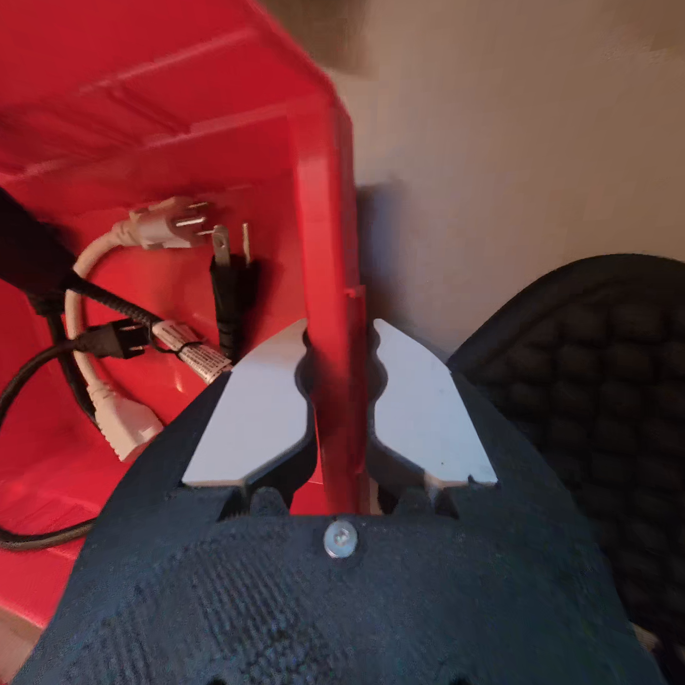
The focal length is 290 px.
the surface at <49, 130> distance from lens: 11.2 cm
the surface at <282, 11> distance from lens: 13.1 cm
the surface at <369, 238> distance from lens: 14.5 cm
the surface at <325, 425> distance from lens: 12.1 cm
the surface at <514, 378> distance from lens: 12.4 cm
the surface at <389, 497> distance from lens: 16.2 cm
